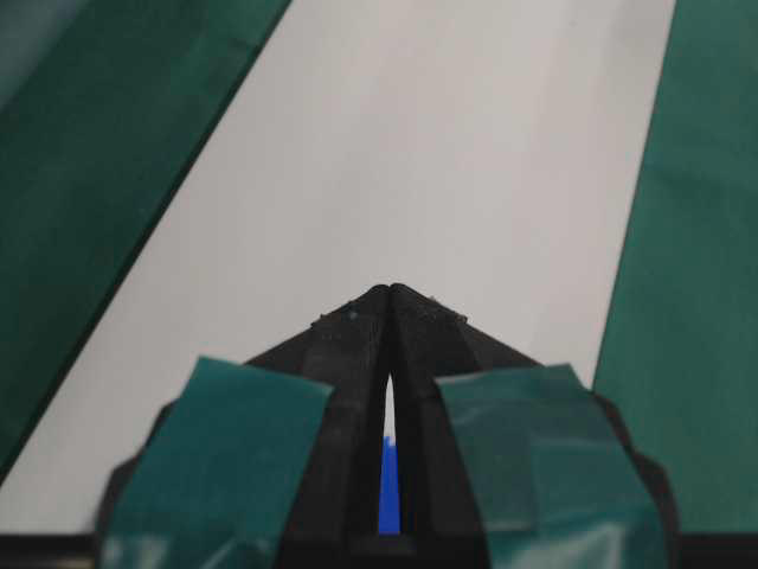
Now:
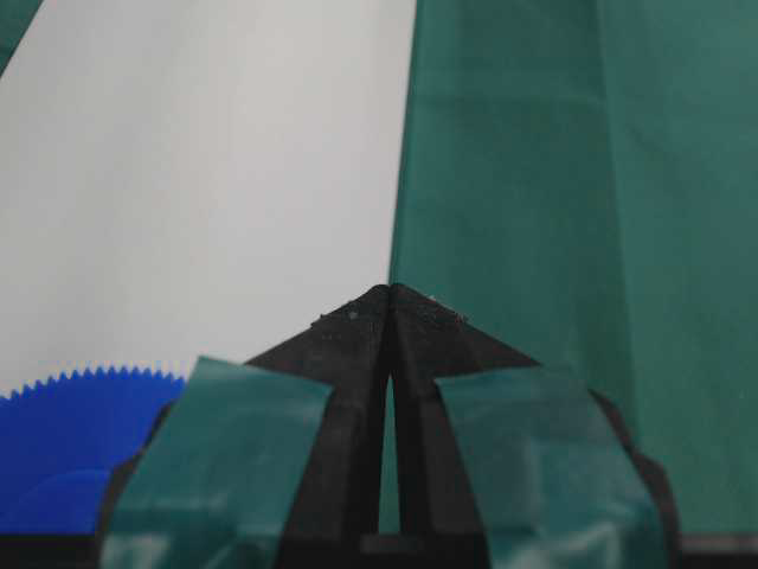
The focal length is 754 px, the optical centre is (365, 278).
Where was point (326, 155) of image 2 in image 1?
[551, 221]
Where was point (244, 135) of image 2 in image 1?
[472, 184]
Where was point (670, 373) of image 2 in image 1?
out of view
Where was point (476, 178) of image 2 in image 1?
[702, 274]
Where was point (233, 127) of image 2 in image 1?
[462, 173]
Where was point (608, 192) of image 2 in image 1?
out of view
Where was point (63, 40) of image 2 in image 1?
[307, 50]
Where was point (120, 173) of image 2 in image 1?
[348, 204]
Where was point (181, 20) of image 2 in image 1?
[424, 46]
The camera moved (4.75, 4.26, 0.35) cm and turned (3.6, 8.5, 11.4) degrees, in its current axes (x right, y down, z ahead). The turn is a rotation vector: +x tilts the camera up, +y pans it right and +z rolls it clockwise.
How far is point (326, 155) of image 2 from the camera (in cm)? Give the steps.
Same point in image 1: (551, 221)
Lens distortion: small
With the camera's turn undone = (551, 221) rotated by (-3.6, -8.5, -11.4) degrees = (426, 245)
Shift in x = 426 − 326 = 100 px
Pixels from centre = 426 − 365 = 61 px
Depth = (focal length × move right − pixels from centre × move ahead) / shift = (754 × 4.75 − 61 × 0.35) / 100 = (3581.5 − 21.35) / 100 = 3560.15 / 100 = 35.6 cm
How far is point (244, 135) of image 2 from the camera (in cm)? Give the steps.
Same point in image 1: (472, 184)
Lens distortion: small
With the camera's turn undone = (472, 184) rotated by (-3.6, -8.5, -11.4) degrees = (344, 224)
Shift in x = 344 − 244 = 100 px
Pixels from centre = 344 − 365 = -21 px
Depth = (focal length × move right − pixels from centre × move ahead) / shift = (754 × 4.75 − (-21) × 0.35) / 100 = (3581.5 − (-7.35)) / 100 = 3588.85 / 100 = 35.9 cm
